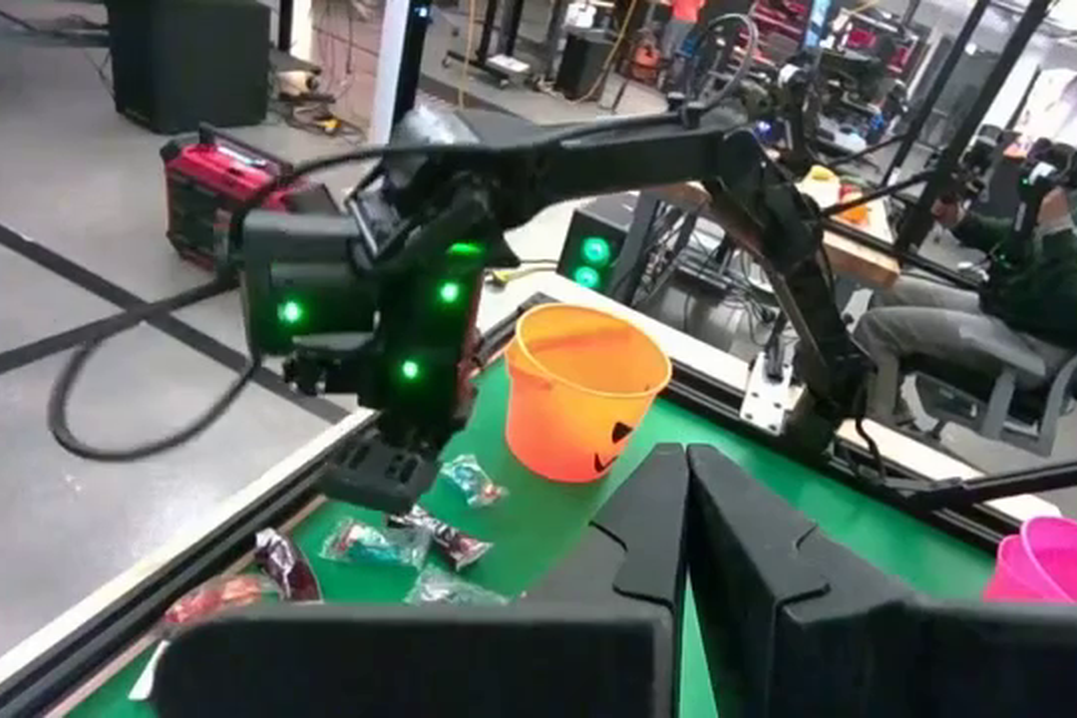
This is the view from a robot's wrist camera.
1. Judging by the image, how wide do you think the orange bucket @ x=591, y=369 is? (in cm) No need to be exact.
13 cm.
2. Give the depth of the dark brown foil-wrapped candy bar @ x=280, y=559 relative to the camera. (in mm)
421 mm.
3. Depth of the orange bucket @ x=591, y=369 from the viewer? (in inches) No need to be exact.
26 in.
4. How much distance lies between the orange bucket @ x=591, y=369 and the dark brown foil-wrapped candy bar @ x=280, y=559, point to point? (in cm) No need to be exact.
33 cm.
